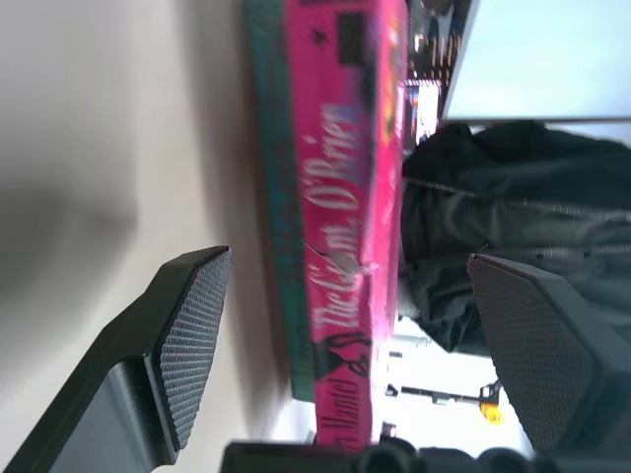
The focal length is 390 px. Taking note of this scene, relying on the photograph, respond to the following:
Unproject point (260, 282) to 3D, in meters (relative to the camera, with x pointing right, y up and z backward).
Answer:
(-0.024, -0.020, -0.176)

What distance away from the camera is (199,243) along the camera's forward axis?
0.407 feet

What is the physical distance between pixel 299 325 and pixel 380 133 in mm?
119

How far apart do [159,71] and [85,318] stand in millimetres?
63

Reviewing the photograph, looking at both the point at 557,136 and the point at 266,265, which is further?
the point at 557,136

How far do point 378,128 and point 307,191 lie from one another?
31 millimetres

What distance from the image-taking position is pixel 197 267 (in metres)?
0.086

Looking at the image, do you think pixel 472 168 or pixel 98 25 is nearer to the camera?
pixel 98 25

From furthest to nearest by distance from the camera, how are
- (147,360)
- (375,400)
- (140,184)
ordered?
(375,400)
(140,184)
(147,360)

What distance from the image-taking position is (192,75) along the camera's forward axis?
0.113m

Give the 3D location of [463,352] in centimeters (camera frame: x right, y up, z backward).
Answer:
(32.7, -24.6, -83.9)

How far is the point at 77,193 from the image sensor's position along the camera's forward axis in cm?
7.5

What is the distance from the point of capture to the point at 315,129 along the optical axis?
0.119 m

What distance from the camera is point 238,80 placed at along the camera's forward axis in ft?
0.460

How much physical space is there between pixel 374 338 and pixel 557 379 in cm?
8.6

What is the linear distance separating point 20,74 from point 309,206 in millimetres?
85

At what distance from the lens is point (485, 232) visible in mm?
763

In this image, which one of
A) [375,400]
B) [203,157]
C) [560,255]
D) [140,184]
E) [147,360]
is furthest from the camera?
[560,255]

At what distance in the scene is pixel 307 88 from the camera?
115 millimetres

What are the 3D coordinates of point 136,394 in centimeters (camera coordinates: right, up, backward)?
(-2.9, -2.5, -6.3)

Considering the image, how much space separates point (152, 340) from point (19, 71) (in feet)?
0.163

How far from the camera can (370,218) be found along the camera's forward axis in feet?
0.409
